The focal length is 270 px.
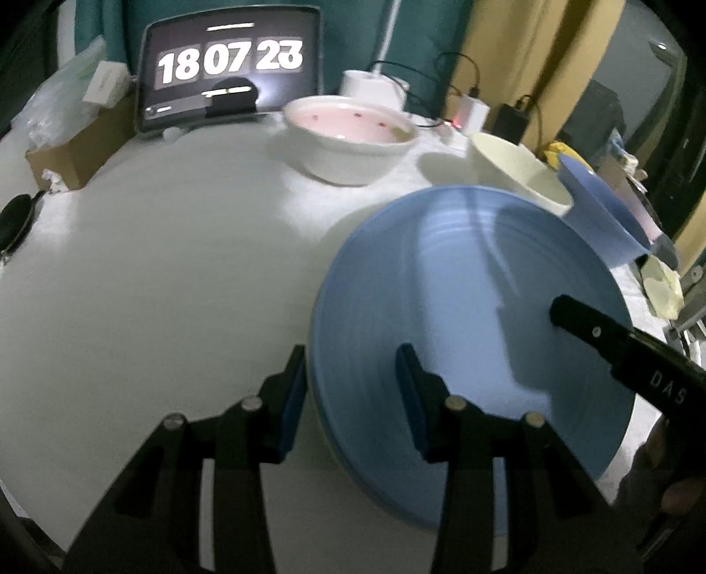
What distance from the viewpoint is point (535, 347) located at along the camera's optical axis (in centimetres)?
13.6

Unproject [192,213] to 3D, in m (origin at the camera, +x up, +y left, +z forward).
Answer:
(0.055, 0.123, 0.178)

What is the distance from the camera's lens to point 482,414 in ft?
0.224

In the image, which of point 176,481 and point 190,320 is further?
point 190,320

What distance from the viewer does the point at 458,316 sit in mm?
147

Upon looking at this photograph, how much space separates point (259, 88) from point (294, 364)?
1.079 feet

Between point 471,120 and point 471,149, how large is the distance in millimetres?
161

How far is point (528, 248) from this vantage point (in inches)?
6.43

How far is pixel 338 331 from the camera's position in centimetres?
11.8

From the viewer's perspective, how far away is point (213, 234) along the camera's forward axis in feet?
0.559

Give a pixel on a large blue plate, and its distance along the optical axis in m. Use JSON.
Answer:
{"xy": [476, 318], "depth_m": 0.147}

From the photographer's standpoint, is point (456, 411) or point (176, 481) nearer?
point (176, 481)

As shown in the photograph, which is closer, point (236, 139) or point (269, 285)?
point (269, 285)

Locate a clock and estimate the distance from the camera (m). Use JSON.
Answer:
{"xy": [229, 70], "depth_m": 0.231}

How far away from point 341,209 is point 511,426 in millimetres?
184

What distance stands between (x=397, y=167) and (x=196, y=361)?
0.254m

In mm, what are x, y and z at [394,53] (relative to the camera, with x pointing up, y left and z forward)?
(350, -66, 296)

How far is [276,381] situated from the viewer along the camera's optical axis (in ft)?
0.297

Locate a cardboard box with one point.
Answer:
(75, 149)

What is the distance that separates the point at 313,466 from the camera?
104 millimetres
